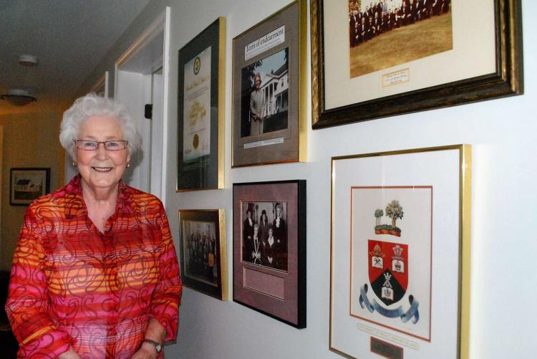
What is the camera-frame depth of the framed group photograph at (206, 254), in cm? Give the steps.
Edge pixels: (203, 209), (206, 295)
Actual size across the line of sight ≈ 33.7 cm
Apparent size = sqrt((206 - 203)^2 + (295 - 209)^2) = 86 px
Focal length ≈ 420 px
Distance from the camera = focal length * actual size / apparent size = 420 * 33.7 / 86 = 164.6 cm
